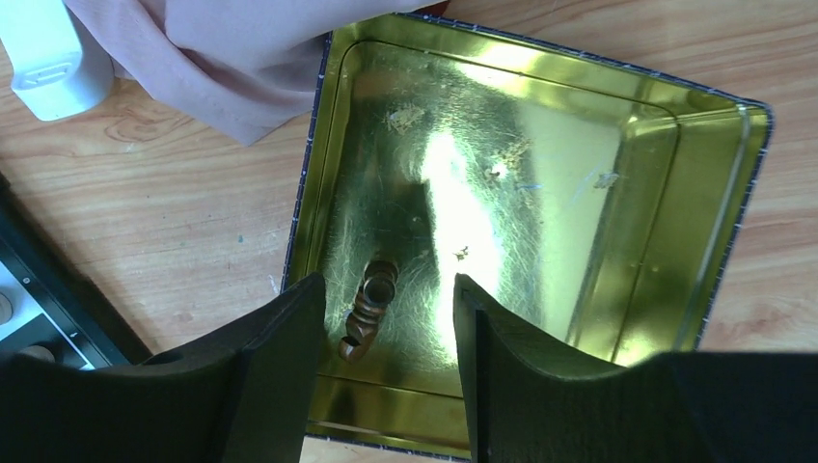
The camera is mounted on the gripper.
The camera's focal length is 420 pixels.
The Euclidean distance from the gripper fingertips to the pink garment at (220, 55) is ten centimetres.
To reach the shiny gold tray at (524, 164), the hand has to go right.
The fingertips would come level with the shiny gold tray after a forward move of eight centimetres.
